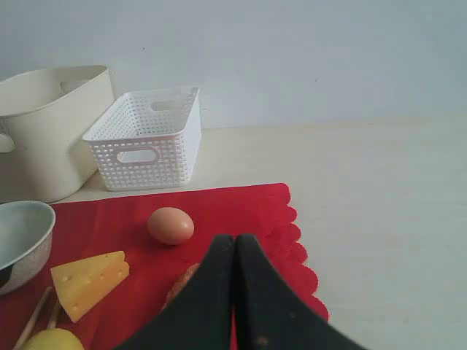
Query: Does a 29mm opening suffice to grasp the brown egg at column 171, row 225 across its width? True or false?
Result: false
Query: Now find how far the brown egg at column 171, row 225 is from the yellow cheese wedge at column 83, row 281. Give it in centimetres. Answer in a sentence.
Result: Going straight from the yellow cheese wedge at column 83, row 281 to the brown egg at column 171, row 225 covers 10.1cm.
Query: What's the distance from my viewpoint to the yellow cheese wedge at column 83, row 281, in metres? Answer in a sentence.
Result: Looking through the camera, the yellow cheese wedge at column 83, row 281 is about 0.342m away.
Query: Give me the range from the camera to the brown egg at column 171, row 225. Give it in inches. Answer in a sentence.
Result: The depth of the brown egg at column 171, row 225 is 15.7in.
